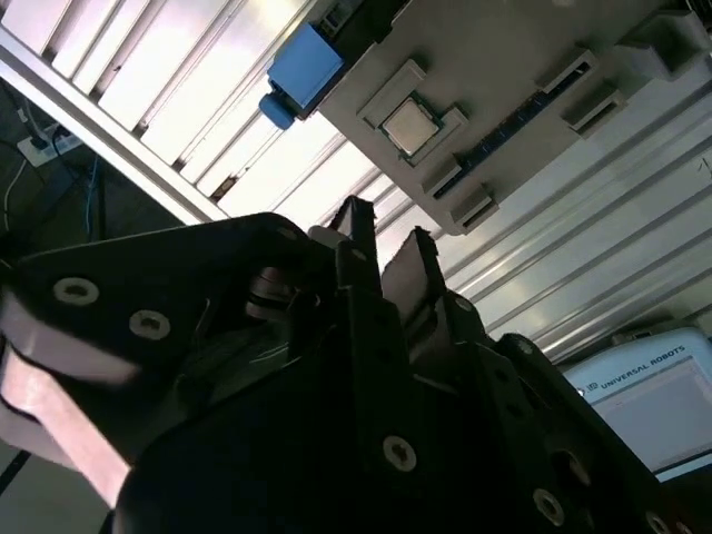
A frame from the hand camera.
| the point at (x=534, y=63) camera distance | 0.313 m. |
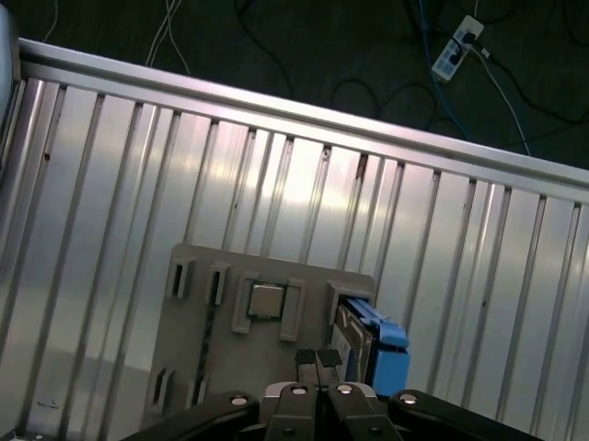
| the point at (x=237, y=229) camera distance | 0.377 m. |
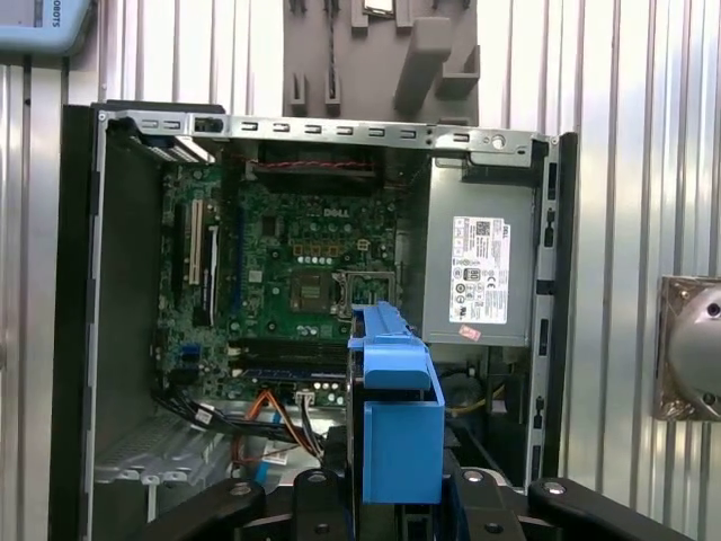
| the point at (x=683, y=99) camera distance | 0.495 m. |
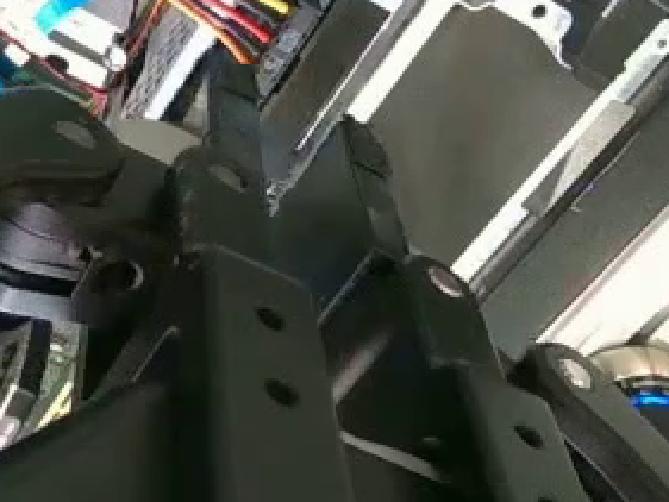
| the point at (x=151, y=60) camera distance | 0.250 m. |
